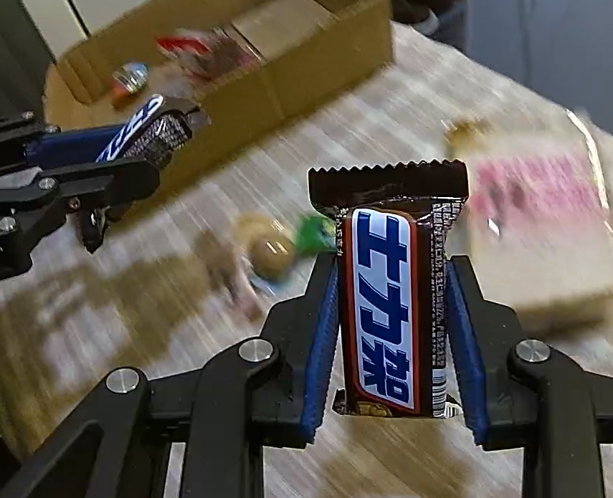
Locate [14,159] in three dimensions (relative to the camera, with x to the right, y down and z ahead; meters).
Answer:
(-0.148, -0.034, 0.183)

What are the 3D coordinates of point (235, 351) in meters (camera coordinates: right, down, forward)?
(-0.014, 0.021, 0.086)

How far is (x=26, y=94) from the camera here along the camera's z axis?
1.556ft

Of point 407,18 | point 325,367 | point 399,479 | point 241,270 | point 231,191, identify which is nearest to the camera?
point 325,367

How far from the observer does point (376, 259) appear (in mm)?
108

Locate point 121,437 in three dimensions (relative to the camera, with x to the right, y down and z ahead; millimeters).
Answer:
(-32, 33, 65)

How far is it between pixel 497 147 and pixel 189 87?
0.22 meters

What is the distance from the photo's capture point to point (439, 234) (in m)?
0.11

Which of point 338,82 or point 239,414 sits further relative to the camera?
point 338,82

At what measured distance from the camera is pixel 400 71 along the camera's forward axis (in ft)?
0.99

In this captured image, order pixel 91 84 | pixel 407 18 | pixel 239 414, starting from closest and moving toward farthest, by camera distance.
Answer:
pixel 239 414
pixel 91 84
pixel 407 18

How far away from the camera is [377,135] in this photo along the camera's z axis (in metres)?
0.28

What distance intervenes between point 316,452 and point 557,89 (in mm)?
760

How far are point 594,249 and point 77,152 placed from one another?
243 mm

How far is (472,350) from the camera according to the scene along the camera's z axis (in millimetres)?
83

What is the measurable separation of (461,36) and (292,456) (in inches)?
32.96

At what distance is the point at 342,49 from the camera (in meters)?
0.27

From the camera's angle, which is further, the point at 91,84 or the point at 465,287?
the point at 91,84

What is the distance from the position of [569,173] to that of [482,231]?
5.3 cm

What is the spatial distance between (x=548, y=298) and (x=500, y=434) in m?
0.13

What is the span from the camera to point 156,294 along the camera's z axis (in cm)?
26.1

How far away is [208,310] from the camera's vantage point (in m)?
0.25
